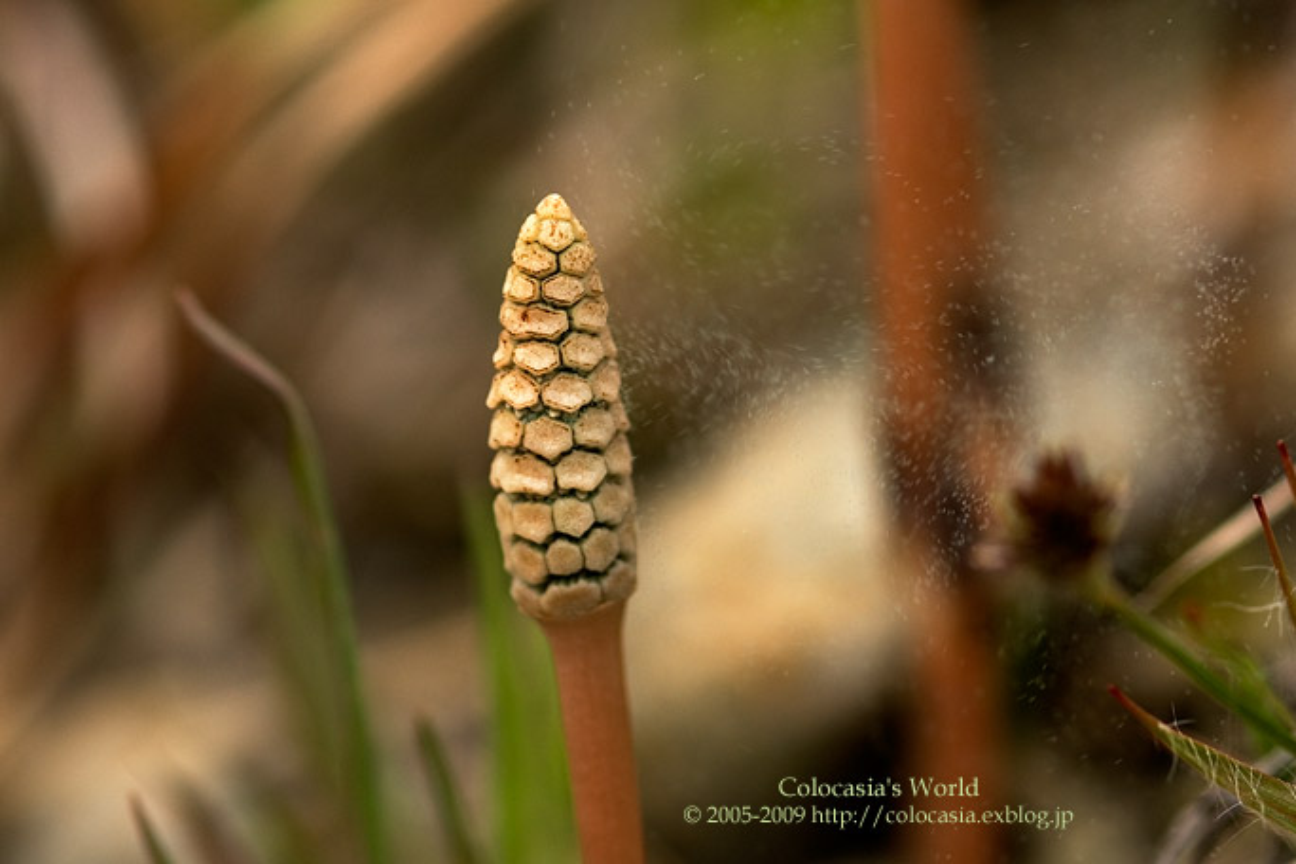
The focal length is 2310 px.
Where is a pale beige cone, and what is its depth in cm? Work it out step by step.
Pixel: (559, 427)
Opposite edges: (548, 196), (571, 616)
Span in the image = √((571 − 548)² + (616 − 196)²) = 421 px
True span ≈ 2.8 cm
Distance from the camera = focal length × true span / span in the image = 2310 × 2.8 / 421 = 15.4 cm
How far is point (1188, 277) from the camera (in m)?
0.19
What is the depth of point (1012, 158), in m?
0.19
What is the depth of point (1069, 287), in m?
0.19
